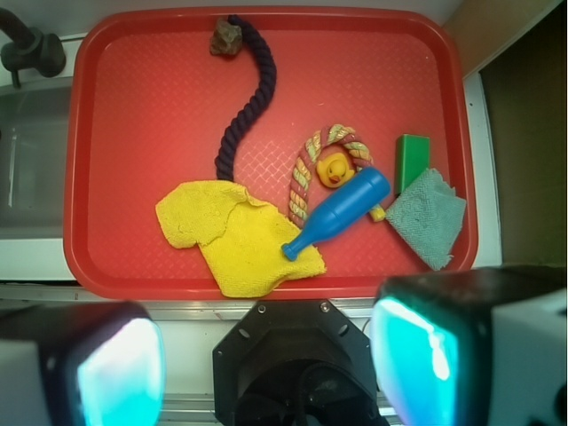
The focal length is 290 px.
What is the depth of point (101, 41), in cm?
30.2
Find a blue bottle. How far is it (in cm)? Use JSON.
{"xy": [351, 201], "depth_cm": 26.5}
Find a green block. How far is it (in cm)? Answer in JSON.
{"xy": [413, 148], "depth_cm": 29.2}
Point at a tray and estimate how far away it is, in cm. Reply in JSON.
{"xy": [154, 101], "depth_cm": 30.5}
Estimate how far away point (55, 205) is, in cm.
30.3
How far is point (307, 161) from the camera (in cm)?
29.3
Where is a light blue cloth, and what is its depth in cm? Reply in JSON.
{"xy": [427, 213], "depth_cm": 27.3}
